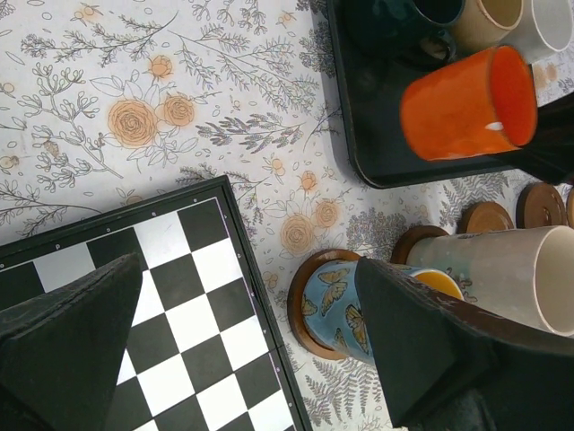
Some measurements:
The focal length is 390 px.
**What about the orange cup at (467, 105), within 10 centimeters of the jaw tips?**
No

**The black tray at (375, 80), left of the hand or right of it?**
right

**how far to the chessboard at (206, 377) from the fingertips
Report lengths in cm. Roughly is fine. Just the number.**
20

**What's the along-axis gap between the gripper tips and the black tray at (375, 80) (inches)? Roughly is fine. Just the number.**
12

